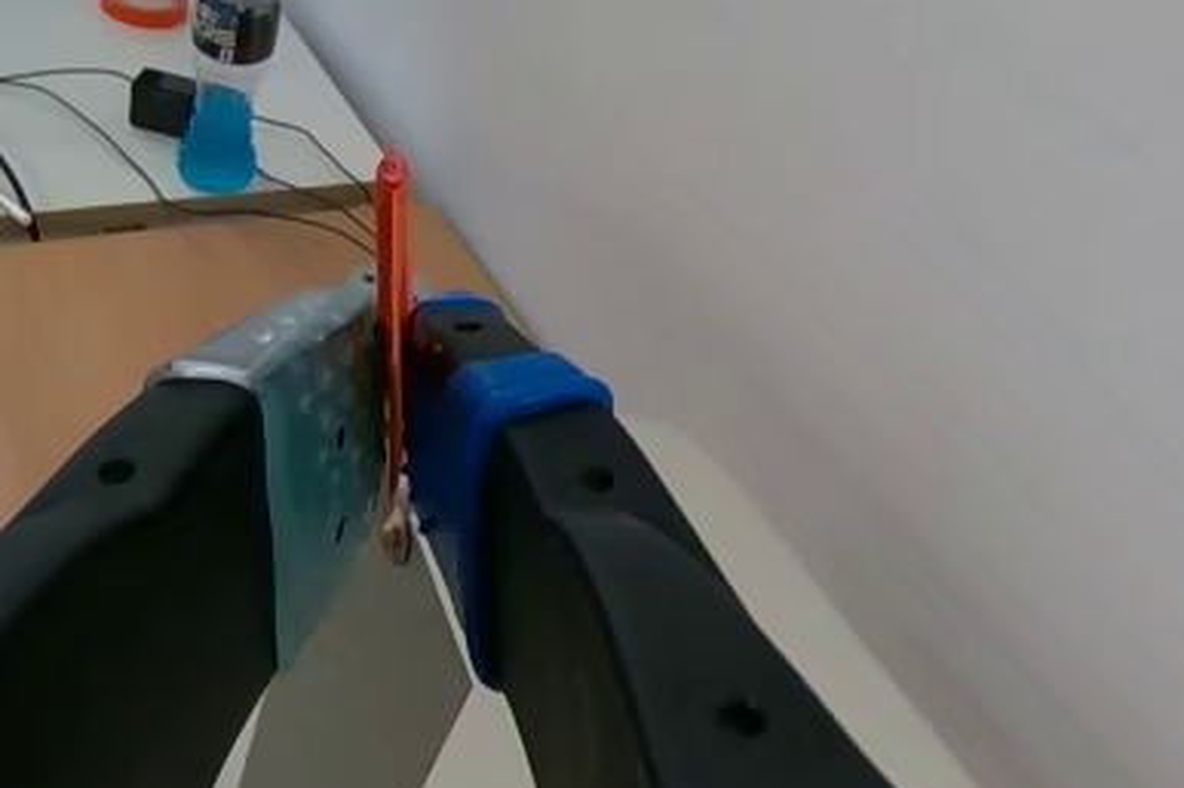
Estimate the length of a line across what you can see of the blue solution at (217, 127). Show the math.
Actual span: about 9.3 cm
Edge pixels: (217, 87), (217, 191)
Apparent span = 191 - 87 = 104 px
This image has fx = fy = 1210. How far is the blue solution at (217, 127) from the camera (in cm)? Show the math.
Distance = focal length * actual span / apparent span = 1210 * 9.3 / 104 = 108.2 cm
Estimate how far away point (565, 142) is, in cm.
97.8
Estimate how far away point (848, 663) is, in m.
0.579
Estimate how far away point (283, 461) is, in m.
0.107
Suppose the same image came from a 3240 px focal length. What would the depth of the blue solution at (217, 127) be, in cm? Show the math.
Distance = focal length * actual span / apparent span = 3240 * 9.3 / 104 = 289.7 cm
